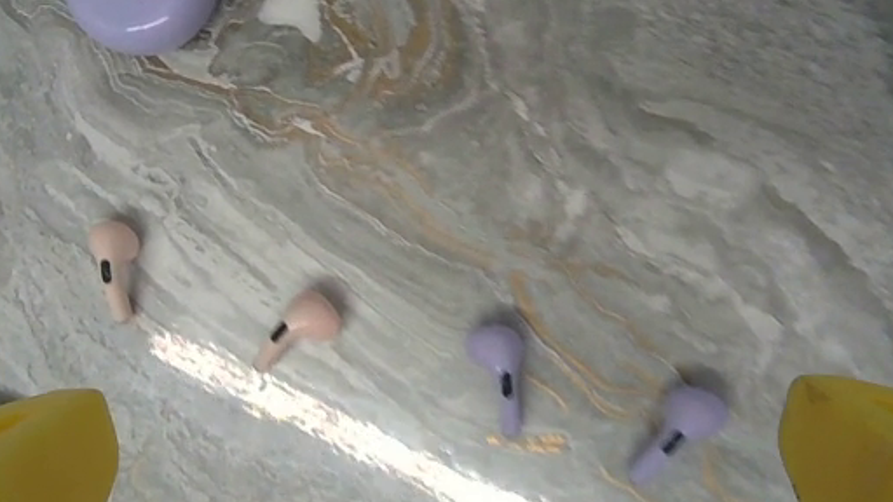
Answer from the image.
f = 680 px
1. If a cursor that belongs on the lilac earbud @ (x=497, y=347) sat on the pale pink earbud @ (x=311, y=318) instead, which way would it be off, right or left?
left
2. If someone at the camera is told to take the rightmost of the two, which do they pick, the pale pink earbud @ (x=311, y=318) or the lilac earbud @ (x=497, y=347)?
the lilac earbud
